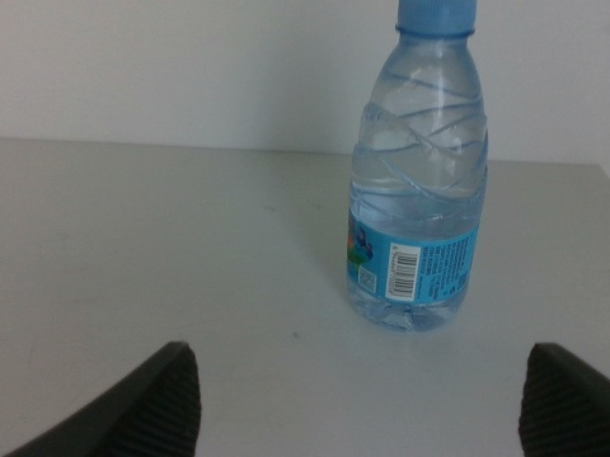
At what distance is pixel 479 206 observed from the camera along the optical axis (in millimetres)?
266

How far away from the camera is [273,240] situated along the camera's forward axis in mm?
367

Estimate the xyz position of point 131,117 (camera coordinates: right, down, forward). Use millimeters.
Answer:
(-143, -92, 484)

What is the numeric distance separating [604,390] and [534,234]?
306mm

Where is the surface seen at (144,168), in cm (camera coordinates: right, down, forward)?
(-12.3, -4.6, 44.7)

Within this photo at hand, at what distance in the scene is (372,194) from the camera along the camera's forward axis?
262 mm

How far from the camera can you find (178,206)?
401 mm

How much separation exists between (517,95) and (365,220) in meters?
0.240

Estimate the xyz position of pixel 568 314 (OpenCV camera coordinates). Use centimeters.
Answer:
(14.5, 4.7, 31.1)

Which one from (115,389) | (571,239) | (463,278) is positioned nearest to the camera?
(115,389)

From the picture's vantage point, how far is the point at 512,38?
0.418m

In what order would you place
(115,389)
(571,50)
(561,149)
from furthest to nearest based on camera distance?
(561,149), (571,50), (115,389)

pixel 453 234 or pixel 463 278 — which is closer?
pixel 453 234

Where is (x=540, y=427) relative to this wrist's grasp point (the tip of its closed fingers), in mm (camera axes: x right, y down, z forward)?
(32, 6, -12)

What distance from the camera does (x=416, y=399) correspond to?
0.261 meters

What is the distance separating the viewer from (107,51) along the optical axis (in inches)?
17.78

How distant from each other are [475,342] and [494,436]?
0.057 metres

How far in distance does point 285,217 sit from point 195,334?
12.1cm

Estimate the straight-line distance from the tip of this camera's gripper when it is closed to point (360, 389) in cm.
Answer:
15.5

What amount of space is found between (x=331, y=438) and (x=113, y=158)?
0.306 meters

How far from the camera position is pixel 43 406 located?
0.257 metres

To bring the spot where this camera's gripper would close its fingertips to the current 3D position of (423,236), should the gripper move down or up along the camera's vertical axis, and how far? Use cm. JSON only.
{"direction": "up", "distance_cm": 2.8}

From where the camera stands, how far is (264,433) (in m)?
0.245

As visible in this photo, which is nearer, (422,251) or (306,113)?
(422,251)

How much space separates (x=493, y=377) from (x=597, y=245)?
15.1cm

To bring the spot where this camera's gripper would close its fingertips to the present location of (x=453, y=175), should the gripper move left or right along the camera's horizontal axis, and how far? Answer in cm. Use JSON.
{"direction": "right", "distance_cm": 5.2}

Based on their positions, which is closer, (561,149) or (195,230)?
(195,230)
